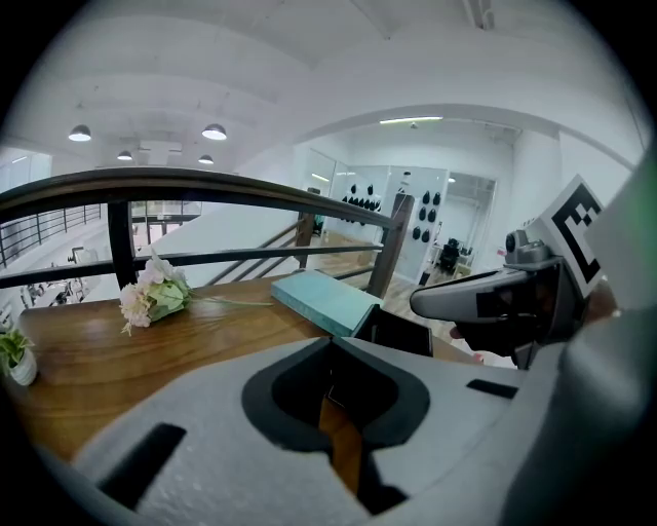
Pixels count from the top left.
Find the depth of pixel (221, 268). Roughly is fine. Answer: The camera is 171 cm from pixel (221, 268).
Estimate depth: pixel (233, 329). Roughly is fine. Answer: It's about 25 cm away.
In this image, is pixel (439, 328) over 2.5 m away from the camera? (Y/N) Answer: N
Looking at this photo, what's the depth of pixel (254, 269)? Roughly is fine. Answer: I'd say 202 cm.
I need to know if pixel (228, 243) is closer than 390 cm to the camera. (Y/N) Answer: Y
